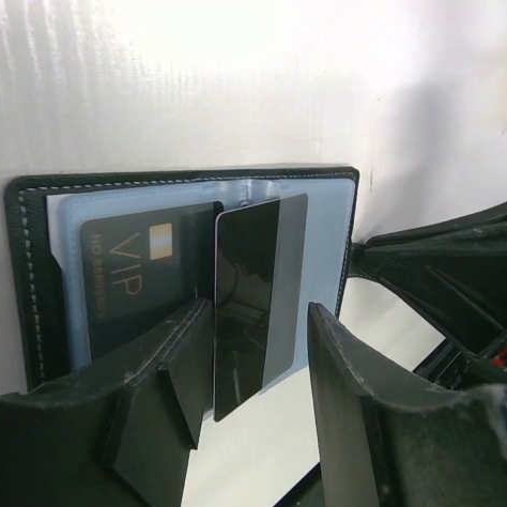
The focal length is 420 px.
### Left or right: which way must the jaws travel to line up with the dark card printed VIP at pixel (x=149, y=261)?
left

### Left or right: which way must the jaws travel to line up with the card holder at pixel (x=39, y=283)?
left

